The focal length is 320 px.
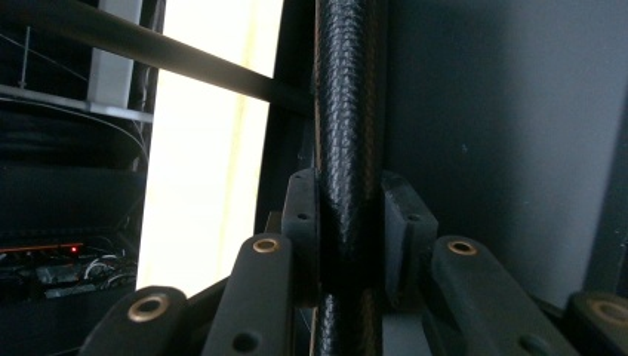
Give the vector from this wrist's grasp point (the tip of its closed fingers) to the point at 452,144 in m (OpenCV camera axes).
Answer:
(0.053, -0.023, 0.032)

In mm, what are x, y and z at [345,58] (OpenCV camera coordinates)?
(9, -35, 95)

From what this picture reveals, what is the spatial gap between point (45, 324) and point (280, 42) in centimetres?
146.2

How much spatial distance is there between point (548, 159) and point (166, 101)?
1.029ft

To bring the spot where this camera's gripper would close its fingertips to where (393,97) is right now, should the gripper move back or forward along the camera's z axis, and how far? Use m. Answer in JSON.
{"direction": "forward", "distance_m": 0.051}

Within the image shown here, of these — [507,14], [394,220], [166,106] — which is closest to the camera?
[394,220]

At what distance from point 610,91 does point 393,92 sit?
0.274 feet

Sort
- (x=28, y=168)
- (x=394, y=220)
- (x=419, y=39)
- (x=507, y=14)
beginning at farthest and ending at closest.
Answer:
(x=28, y=168) → (x=419, y=39) → (x=507, y=14) → (x=394, y=220)

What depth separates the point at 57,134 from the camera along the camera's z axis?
1312 mm

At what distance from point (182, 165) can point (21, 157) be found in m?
1.394

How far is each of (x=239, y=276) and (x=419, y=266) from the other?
4.3cm

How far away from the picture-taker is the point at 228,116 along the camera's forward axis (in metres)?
0.252

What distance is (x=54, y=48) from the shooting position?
122.1 cm

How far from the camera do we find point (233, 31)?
0.837ft

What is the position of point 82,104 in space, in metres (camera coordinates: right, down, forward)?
(-0.869, -0.276, 1.194)

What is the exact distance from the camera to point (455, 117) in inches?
5.71

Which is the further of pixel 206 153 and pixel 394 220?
pixel 206 153

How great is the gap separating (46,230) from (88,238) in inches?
6.58

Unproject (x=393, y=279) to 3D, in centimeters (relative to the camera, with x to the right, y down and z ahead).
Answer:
(2.0, 2.6, 8.2)

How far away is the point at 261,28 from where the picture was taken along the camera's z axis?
0.234m

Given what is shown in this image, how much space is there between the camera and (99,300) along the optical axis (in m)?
1.249

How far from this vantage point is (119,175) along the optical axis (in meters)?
1.346

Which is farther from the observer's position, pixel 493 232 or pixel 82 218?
pixel 82 218

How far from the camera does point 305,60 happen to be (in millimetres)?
183

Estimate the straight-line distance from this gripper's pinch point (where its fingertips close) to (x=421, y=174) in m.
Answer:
0.059

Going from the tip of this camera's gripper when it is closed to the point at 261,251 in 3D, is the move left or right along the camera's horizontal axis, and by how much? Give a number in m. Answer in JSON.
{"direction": "left", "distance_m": 0.021}

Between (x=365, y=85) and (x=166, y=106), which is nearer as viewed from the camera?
(x=365, y=85)
